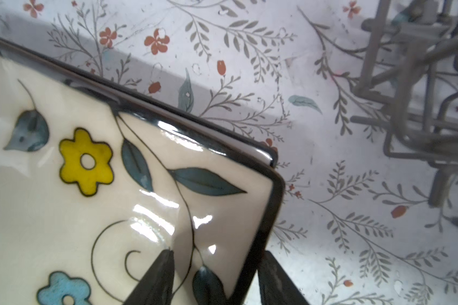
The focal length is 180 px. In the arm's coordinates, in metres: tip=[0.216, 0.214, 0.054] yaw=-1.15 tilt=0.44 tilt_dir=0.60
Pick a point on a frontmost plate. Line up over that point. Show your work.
Frontmost plate: at (94, 183)
Going straight down, the gripper lands at: (213, 261)
Offset right in the image ≈ -0.065 m
Offset up in the image ≈ 0.037 m
Image right, in the arm's axes = (cos(yaw), sin(yaw)) = (cos(-1.15), sin(-1.15)) = (0.408, -0.913)
Image up, in the arm's axes = (-sin(yaw), cos(yaw)) = (0.913, 0.408)
Move = offset right · image right + offset up · image up = -0.065 · (0.408, -0.913) + 0.037 · (0.913, 0.408) = (0.007, 0.074) m
New position = tip + move = (0.216, 0.214) + (0.007, 0.074) = (0.223, 0.288) m
Distance to move = √(0.007² + 0.074²) = 0.074 m
Already lined up (within 0.02 m)? 0.074 ≥ 0.02, so no
